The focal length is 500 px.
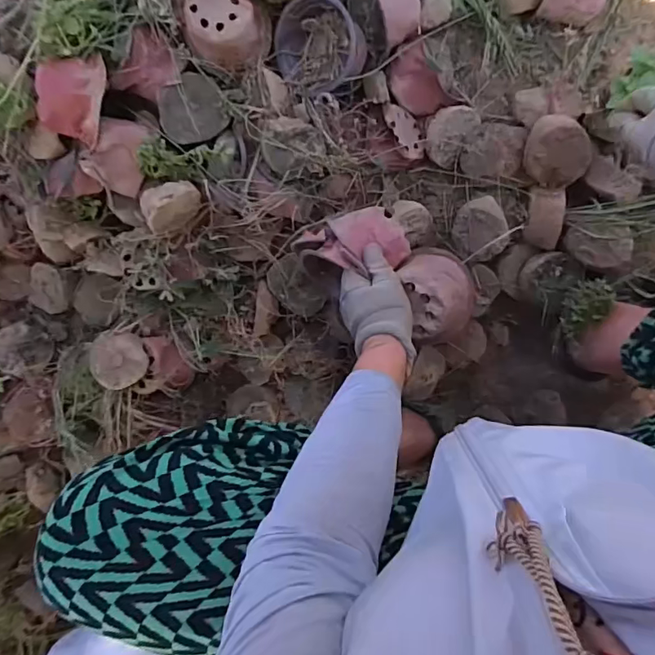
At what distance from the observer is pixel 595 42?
0.586 metres

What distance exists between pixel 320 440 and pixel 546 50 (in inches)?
22.09

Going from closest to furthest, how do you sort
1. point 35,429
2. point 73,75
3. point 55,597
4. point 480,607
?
1. point 480,607
2. point 55,597
3. point 73,75
4. point 35,429

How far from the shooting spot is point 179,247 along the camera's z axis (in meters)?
0.622

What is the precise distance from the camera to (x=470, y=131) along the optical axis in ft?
2.015

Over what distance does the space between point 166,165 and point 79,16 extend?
0.556 feet

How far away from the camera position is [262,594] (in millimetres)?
321

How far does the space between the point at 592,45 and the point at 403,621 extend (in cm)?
67.4

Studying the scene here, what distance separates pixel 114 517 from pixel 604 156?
2.140 feet

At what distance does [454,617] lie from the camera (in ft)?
0.728

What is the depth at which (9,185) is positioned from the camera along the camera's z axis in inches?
27.00

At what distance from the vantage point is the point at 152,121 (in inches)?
23.68

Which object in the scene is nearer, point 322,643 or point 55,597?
point 322,643

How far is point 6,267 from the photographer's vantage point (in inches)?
31.63

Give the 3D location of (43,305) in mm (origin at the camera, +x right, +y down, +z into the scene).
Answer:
(-437, -36, 807)

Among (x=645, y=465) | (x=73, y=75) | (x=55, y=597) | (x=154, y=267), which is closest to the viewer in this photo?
(x=645, y=465)

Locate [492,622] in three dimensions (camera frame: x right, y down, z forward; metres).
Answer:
(0.071, 0.127, 0.214)

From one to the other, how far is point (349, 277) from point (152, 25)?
1.127 ft

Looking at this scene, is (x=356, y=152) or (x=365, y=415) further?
(x=356, y=152)

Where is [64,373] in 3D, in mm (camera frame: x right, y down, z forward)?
(-355, 62, 710)

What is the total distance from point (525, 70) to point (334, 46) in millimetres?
248

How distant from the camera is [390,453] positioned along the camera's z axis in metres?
0.428

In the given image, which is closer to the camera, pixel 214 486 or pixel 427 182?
pixel 214 486
